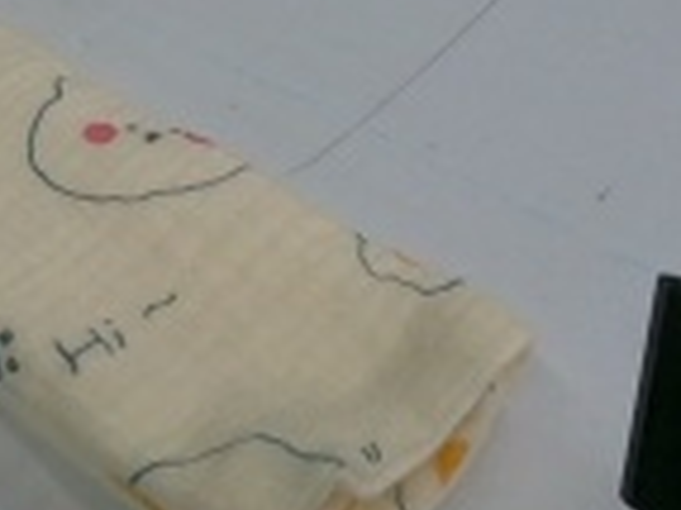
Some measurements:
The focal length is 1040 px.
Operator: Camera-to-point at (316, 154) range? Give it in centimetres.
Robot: 24.7
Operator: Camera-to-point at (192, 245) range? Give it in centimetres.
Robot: 20.2
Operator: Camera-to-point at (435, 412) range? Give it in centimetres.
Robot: 17.6
